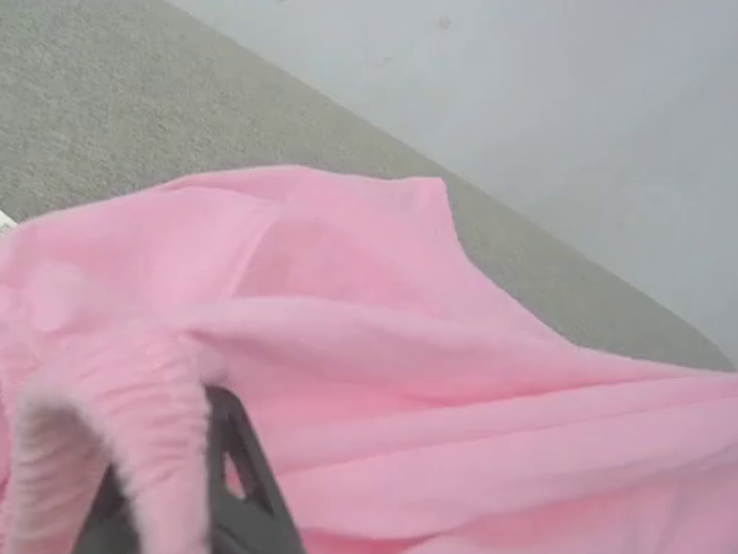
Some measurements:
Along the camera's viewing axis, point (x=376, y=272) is 0.292 metres out.
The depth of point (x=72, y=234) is 0.197 metres.
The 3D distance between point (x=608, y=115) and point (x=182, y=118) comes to 0.500 metres.
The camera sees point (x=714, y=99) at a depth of 0.701 metres.
